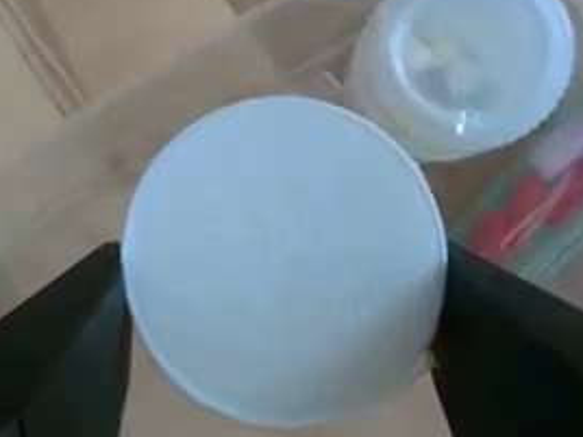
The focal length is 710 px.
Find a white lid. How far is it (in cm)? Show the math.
Location: (283, 240)
Edges: (283, 96), (283, 425)
Size in the image = 425 - 96 = 329 px
Real size ≈ 4.3 cm
Depth = focal length * real size / size in the image = 710 * 4.3 / 329 = 9.3 cm
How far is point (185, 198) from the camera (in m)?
0.095
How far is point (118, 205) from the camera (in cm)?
17.9
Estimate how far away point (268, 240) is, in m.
0.094
